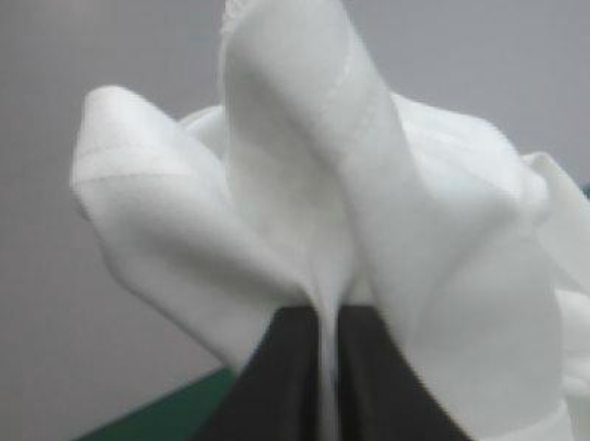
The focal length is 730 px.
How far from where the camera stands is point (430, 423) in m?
0.083

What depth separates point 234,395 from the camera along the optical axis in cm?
9.0

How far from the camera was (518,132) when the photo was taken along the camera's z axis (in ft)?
2.460

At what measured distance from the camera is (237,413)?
0.282 ft

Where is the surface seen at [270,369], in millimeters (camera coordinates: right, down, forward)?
(-3, 19, 95)

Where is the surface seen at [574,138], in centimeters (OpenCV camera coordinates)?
(27.8, -8.2, 71.8)

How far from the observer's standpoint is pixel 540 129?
2.429 ft

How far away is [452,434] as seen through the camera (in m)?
0.081

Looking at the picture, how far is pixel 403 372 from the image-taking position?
0.094m

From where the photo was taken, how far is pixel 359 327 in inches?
4.19

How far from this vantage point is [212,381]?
2.262 feet
